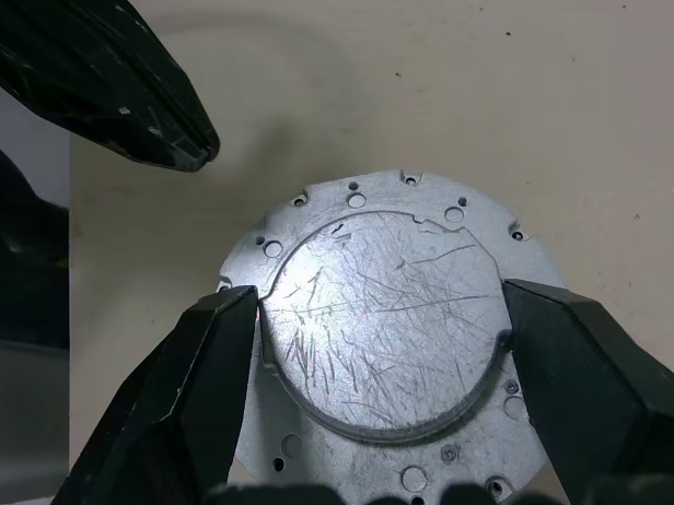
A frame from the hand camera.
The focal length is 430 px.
Question: Checking: how far is the surface at x=581, y=373 from my camera right now? Roughly is fine.
Answer: 3 inches

Question: Checking: how far is the surface at x=356, y=115 from my camera right now? Roughly is fine.
Answer: 7 inches

Question: Checking: how far is the surface at x=445, y=137 from my camera right now? Roughly is fine.
Answer: 7 inches

Question: Checking: how far is the surface at x=524, y=364 from my camera right now? Roughly is fine.
Answer: 4 inches

Question: Checking: how far is the surface at x=486, y=136 from my camera right now? Roughly is fine.
Answer: 7 inches

Question: Checking: how far is the surface at x=606, y=280 from my camera right now? Roughly is fine.
Answer: 6 inches

Question: For this image, is the surface at x=643, y=468 less than 1 inch away from the camera? Write 1 for yes and 0 for no.
Answer: 0

